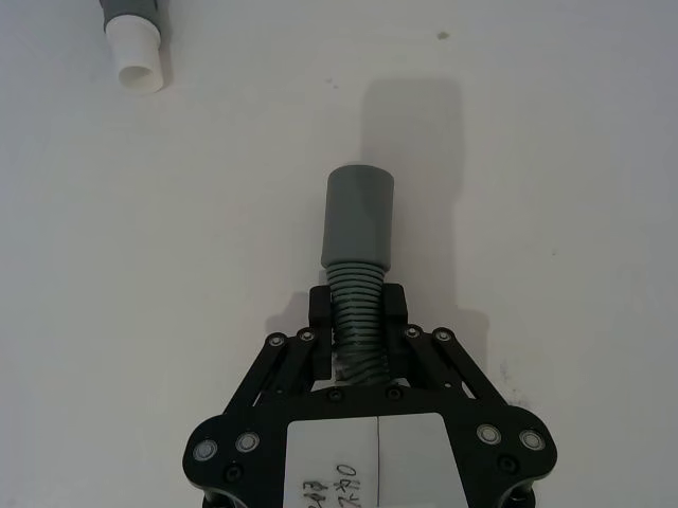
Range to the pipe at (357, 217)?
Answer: 6.9in
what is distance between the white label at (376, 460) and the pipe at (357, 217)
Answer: 3.8in
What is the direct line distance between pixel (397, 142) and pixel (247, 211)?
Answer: 3.0in
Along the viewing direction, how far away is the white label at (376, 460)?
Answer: 4.1in
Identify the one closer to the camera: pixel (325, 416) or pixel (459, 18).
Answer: pixel (325, 416)
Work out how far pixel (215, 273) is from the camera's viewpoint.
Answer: 7.6in
